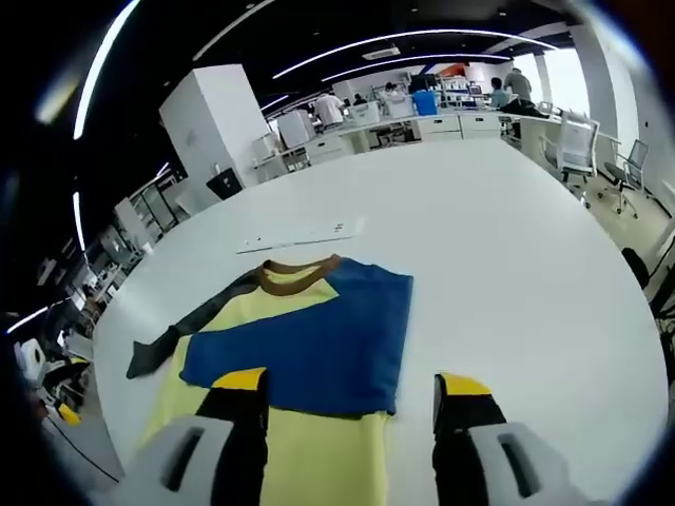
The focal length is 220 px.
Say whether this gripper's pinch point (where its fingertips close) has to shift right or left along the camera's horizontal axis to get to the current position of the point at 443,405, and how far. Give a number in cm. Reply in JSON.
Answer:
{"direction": "right", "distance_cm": 2.8}

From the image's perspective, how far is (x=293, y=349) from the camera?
0.721 ft

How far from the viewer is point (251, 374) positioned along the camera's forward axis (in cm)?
9.0

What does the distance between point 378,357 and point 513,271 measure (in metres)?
0.181

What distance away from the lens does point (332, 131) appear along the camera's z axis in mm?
2148

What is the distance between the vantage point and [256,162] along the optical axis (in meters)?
2.400

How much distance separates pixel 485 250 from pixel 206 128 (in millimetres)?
3101

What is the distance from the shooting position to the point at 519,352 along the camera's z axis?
0.143 meters

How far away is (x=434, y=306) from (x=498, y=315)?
69mm

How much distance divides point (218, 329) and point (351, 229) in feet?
0.887

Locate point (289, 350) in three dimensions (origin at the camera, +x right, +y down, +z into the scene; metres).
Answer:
(-0.063, 0.084, 0.221)

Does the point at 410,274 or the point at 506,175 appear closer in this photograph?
the point at 410,274

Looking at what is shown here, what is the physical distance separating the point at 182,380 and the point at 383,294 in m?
0.304

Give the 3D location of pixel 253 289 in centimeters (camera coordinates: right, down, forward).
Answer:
(-14.8, 2.8, 32.6)

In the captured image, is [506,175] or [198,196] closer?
[506,175]

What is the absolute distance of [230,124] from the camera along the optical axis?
2.069m

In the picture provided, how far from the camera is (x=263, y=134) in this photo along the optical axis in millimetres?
2581

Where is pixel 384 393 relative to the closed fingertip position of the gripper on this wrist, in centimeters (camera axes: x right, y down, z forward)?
(1.7, 4.0, 2.5)

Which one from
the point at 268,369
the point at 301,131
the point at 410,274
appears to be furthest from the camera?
the point at 301,131

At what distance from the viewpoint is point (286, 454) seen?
0.135 metres

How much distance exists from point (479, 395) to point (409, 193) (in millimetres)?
410

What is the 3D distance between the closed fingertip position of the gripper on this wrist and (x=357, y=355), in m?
0.067

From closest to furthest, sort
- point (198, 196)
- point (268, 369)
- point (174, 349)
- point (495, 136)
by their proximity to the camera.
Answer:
point (268, 369), point (174, 349), point (495, 136), point (198, 196)

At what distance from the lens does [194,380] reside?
0.724ft

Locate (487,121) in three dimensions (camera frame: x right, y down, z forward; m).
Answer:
(1.260, -1.355, 1.376)

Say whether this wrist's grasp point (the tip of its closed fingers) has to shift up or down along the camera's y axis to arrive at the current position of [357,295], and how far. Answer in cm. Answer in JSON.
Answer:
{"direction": "up", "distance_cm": 2.8}

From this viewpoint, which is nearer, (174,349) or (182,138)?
(174,349)
